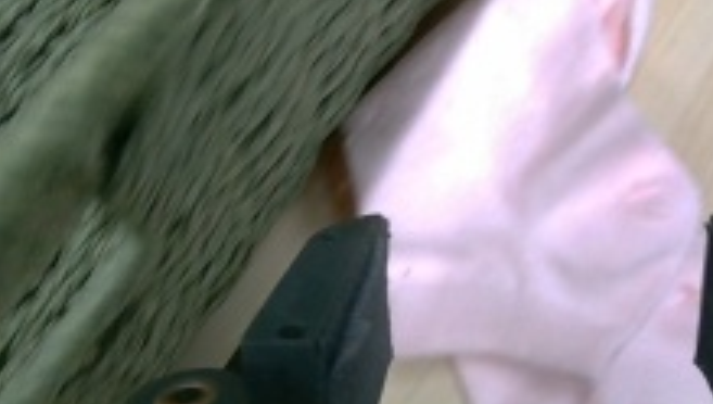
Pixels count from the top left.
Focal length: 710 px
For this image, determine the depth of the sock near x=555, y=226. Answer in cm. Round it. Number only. 20
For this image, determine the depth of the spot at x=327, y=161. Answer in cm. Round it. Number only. 21
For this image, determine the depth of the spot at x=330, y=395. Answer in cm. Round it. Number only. 7
